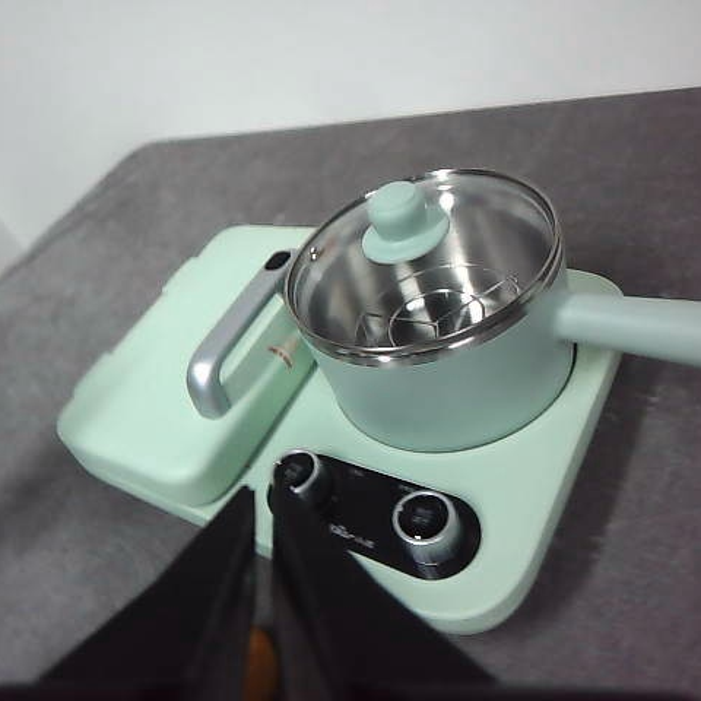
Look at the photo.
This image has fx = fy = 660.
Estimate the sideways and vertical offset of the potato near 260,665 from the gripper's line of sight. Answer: left by 0.1 centimeters, down by 23.0 centimeters
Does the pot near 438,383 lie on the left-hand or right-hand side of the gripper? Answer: right
